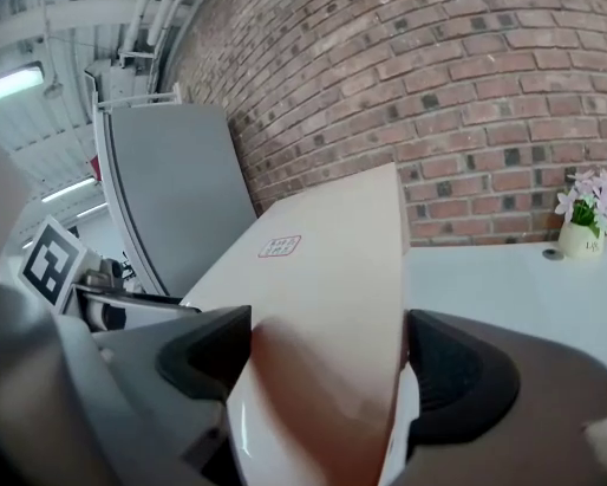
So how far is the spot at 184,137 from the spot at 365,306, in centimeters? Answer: 82
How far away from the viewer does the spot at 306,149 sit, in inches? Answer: 23
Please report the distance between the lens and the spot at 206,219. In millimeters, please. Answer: 665
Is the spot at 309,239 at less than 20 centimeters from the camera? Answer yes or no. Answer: yes
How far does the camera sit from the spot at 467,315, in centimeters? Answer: 24
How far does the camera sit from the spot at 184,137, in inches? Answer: 22
